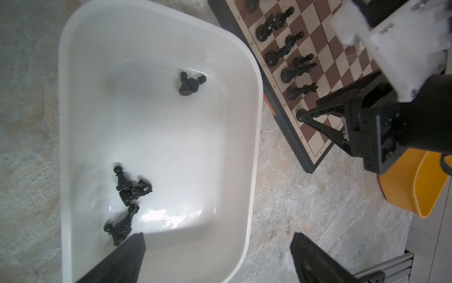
Quick question: the board at column 344, row 63 or the white tub at column 184, row 142, which is closer to the gripper's fingertips?
Answer: The white tub
In the frame, which way do you look from the board at column 344, row 63 to find the black pawn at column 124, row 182: down or up?
Answer: Down
Does forward motion of 4 cm put the gripper's fingertips on the far side of the point level with the black pawn? Return a boolean.
Answer: False
From the camera's view, to reach the black pawn, which way must the board at column 344, row 63 travel horizontally?
Answer: Left
